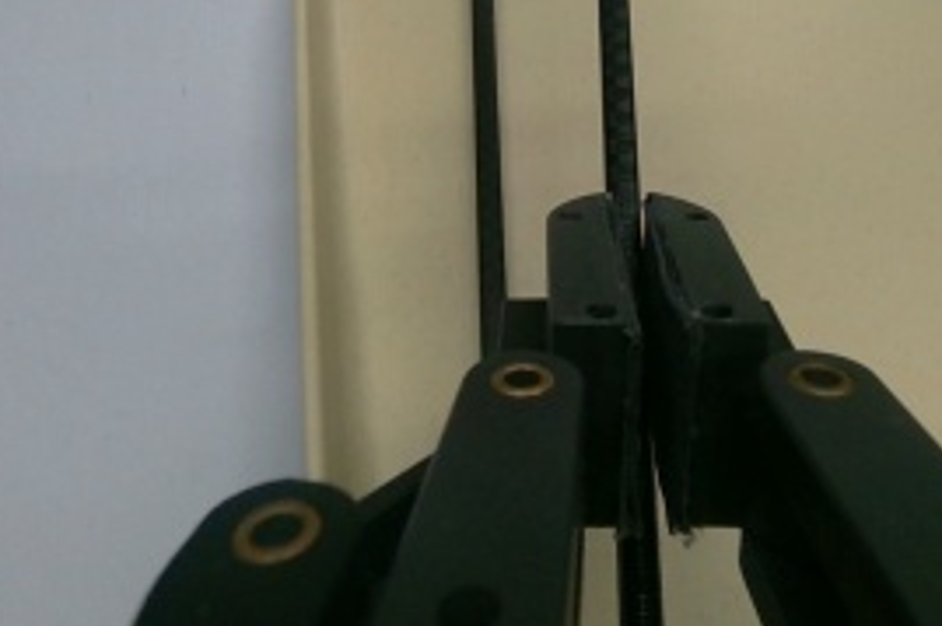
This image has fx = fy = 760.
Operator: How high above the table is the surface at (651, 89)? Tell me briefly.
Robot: Measured up from the table, the surface at (651, 89) is at 0.0 cm.
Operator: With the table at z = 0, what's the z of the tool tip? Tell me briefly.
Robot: The fingertips are 3.4 cm off the table.
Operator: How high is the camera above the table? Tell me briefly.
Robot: The lens's height over the table is 13.0 cm.
